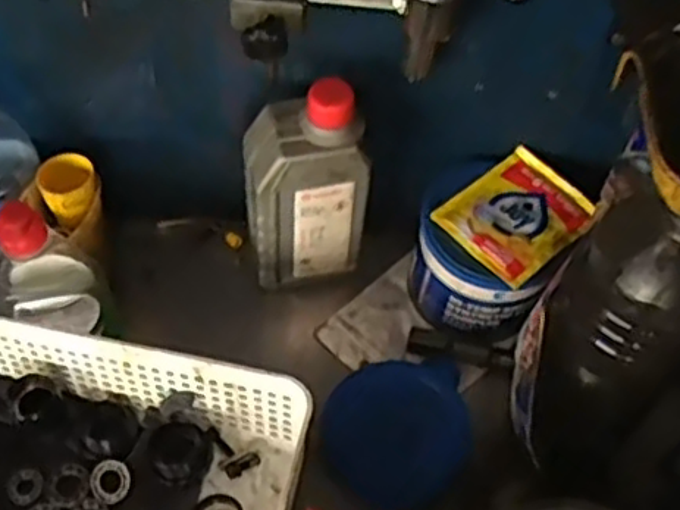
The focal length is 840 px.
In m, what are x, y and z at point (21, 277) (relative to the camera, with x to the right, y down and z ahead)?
(-0.213, 0.015, 0.554)

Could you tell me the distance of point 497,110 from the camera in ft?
1.965

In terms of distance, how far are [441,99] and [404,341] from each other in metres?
0.181

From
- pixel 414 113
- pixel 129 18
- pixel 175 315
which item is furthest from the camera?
pixel 175 315

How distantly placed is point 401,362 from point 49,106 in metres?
0.319

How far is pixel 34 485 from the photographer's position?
55.4 cm

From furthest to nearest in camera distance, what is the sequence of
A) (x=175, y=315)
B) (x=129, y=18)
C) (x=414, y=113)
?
(x=175, y=315), (x=414, y=113), (x=129, y=18)

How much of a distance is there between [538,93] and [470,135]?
56mm

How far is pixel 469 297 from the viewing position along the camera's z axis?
59.3 centimetres

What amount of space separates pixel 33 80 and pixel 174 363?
0.231 meters

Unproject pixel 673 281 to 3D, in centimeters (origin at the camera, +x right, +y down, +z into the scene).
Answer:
(15.8, 1.3, 40.7)

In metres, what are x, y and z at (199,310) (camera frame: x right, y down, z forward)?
(-0.117, 0.046, 0.694)

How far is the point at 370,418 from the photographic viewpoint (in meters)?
0.598

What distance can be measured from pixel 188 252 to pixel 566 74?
1.069ft

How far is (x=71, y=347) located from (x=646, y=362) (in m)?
0.352

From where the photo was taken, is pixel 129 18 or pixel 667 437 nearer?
pixel 129 18

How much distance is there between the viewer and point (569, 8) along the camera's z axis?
1.714 ft

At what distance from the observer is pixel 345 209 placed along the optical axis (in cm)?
59.3

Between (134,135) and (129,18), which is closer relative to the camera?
(129,18)

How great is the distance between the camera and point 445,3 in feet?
1.607

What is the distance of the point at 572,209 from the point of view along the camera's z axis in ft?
1.965

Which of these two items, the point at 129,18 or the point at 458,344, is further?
the point at 458,344

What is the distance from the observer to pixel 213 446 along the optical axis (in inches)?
22.54
